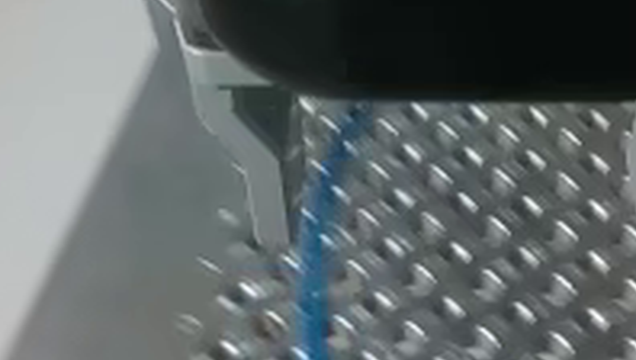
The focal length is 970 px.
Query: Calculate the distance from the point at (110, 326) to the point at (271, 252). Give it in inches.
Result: About 2.0 inches apart.
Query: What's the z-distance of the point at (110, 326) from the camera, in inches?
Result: Around 11.3 inches.
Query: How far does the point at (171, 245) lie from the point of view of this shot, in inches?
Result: Estimated at 12.0 inches.
